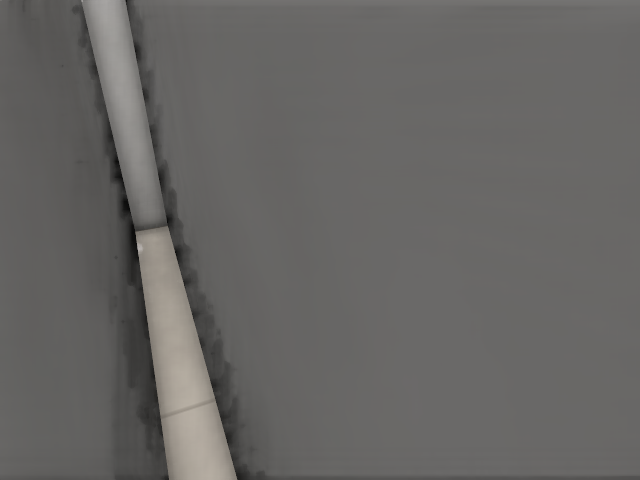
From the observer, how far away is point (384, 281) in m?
0.08

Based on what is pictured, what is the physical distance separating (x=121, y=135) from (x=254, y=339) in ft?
2.98

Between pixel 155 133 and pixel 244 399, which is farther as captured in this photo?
pixel 155 133

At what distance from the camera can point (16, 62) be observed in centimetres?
19.4

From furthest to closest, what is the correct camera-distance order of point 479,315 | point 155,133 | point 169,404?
point 155,133 → point 169,404 → point 479,315

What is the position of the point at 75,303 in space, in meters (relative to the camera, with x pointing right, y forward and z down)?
(-0.122, 0.212, 0.032)

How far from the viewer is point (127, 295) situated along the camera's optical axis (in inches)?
19.75

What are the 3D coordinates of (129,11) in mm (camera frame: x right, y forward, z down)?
(-353, 788, -424)

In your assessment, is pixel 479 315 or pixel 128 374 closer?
pixel 479 315

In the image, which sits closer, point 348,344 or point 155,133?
point 348,344

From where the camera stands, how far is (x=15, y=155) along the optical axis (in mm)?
162

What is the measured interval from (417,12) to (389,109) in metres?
0.01

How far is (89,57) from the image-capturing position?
717mm

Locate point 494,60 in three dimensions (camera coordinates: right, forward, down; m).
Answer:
(0.019, 0.046, -0.020)

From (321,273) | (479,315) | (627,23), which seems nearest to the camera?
(627,23)

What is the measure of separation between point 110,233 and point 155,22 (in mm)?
216

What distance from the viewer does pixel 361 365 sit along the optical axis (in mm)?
97

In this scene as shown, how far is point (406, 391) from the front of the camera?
8.0 centimetres

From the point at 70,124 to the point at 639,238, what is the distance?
373 millimetres

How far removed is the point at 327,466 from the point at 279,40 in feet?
0.42

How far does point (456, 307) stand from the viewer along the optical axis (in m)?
0.06

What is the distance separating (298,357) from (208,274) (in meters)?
0.25

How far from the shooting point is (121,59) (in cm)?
90.4
